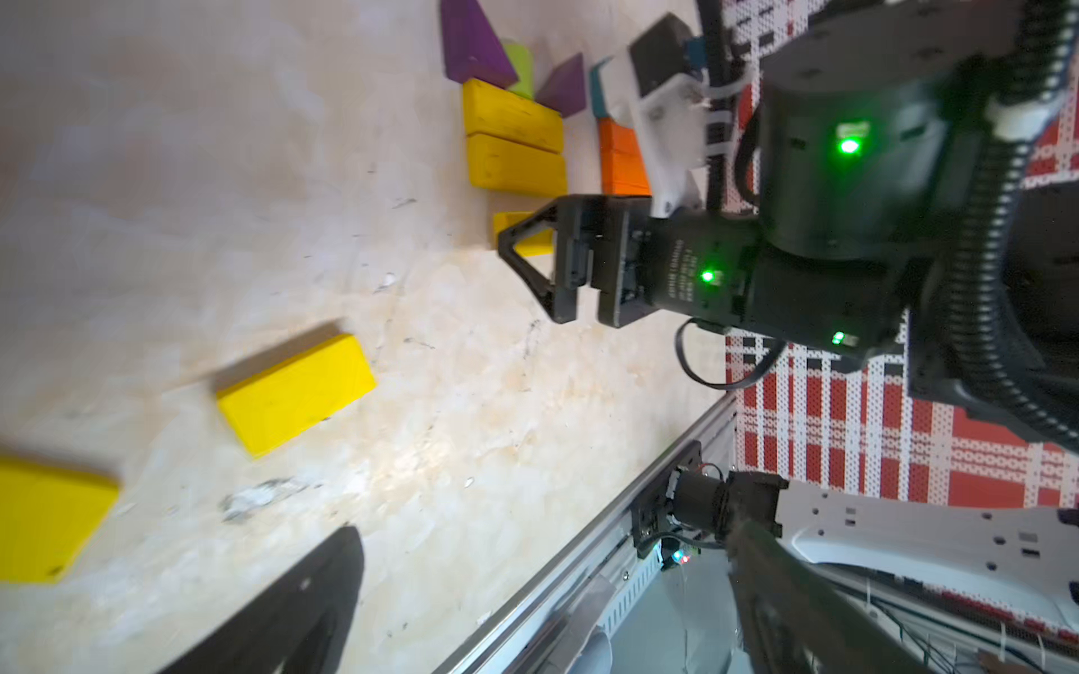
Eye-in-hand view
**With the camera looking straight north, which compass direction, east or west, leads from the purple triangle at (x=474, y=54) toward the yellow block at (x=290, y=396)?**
West

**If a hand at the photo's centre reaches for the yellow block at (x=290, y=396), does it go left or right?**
Left

